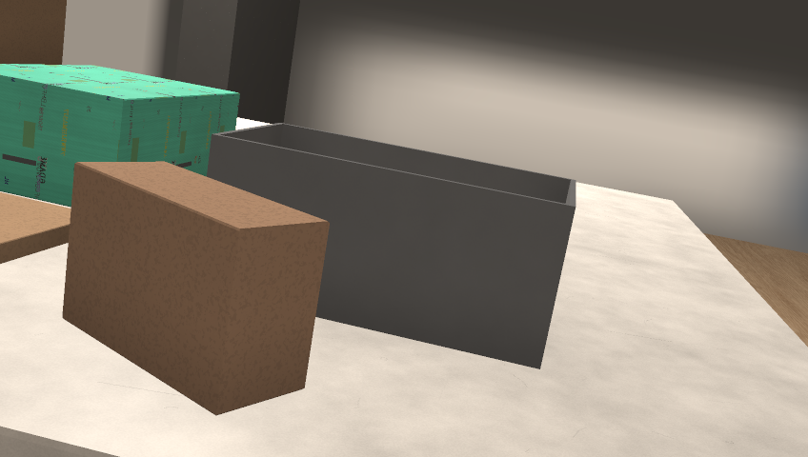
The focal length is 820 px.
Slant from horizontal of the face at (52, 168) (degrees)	90
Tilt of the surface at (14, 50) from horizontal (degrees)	90
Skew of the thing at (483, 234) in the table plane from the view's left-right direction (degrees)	12
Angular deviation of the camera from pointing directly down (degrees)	77
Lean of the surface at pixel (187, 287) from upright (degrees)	0
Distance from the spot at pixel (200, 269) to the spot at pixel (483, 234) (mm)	167
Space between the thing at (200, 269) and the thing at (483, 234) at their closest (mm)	41
